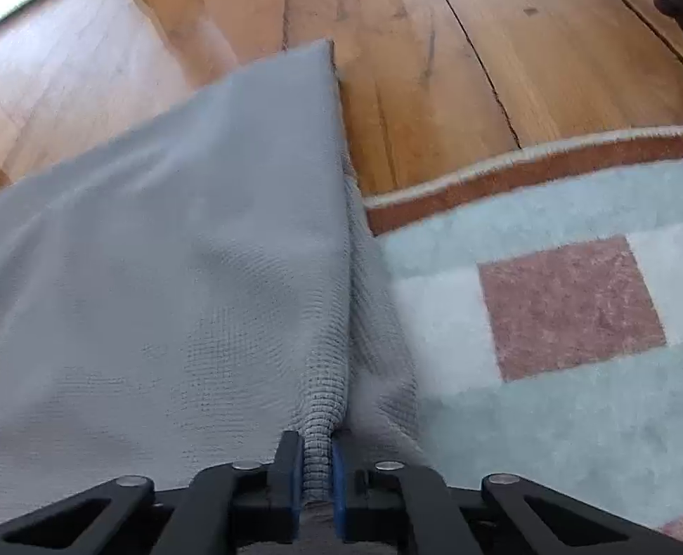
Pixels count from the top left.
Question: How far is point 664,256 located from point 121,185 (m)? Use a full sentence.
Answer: Going straight from point 664,256 to point 121,185 covers 0.297 m.

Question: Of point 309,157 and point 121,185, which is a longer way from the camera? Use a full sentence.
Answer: Between point 309,157 and point 121,185, the one lying at greater depth is point 121,185.

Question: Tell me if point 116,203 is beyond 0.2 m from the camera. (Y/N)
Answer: Y

